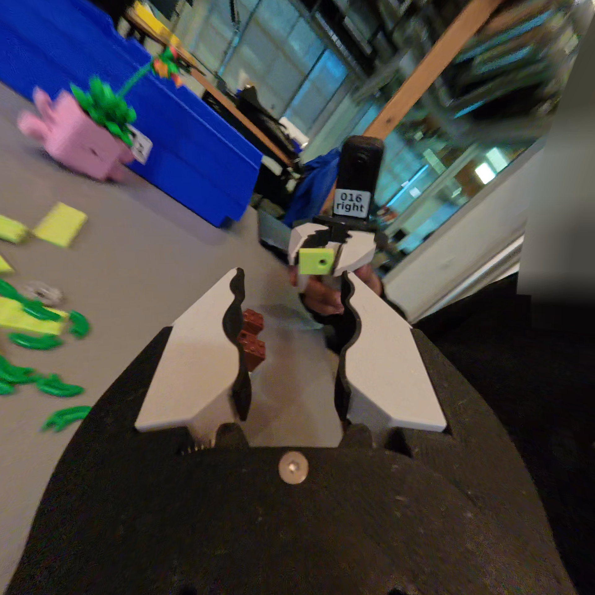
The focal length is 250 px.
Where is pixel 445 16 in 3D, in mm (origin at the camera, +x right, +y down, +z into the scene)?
(1693, -3215, 2857)

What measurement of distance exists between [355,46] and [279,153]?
527.8 cm

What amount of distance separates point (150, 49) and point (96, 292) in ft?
18.098

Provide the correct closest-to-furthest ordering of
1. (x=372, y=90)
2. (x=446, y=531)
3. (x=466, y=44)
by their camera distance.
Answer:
(x=446, y=531) → (x=466, y=44) → (x=372, y=90)

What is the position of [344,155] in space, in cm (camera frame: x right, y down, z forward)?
(4.8, -14.6, 25.5)

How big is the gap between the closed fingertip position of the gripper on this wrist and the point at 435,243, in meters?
3.134

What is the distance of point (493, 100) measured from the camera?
3.175 meters

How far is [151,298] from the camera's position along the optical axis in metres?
0.194

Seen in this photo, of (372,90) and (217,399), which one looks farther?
(372,90)

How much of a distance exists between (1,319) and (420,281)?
131.01 inches

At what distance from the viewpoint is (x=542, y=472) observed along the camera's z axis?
0.576 ft

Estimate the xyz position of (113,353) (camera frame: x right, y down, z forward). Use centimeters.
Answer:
(-10.9, 3.3, 14.7)

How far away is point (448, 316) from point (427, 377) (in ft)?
1.119

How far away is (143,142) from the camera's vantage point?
0.294 meters

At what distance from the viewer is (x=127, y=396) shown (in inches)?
2.66

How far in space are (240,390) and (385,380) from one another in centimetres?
4.2

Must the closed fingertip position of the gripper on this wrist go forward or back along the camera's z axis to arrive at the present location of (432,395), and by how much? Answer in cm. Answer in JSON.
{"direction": "back", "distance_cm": 8.4}

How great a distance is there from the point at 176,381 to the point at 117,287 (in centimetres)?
14.8

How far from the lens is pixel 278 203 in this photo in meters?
2.067

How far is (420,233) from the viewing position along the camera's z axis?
440.7cm

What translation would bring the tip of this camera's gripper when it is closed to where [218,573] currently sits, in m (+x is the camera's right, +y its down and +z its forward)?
(-0.012, 0.056, -0.115)

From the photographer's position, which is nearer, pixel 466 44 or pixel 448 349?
pixel 448 349

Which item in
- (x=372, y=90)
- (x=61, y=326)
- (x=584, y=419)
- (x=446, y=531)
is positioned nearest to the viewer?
(x=446, y=531)

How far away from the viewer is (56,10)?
226 millimetres

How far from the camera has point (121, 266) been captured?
19.6 cm

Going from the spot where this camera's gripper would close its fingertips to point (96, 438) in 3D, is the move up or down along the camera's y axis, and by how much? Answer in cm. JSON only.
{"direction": "down", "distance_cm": 4.7}

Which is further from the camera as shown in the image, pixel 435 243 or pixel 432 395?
pixel 435 243
